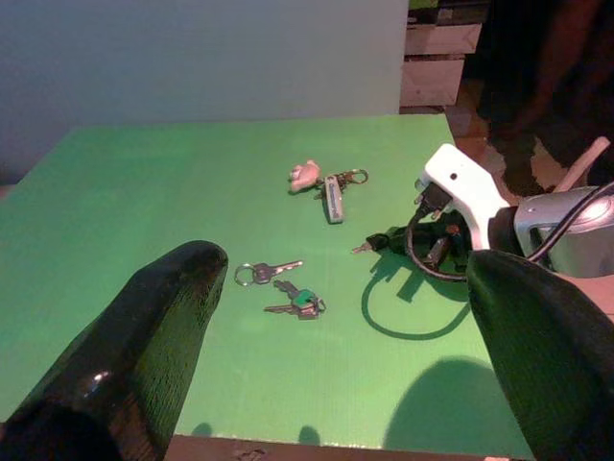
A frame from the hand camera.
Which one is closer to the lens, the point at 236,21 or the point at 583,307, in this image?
the point at 583,307
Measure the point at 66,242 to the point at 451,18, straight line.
103.9 cm
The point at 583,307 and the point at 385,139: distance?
50.4 cm
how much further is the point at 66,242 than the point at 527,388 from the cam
37.4 cm
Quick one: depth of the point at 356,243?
42.1 cm
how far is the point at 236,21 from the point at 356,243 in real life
33.1 cm
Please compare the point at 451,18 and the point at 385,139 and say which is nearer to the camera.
the point at 385,139
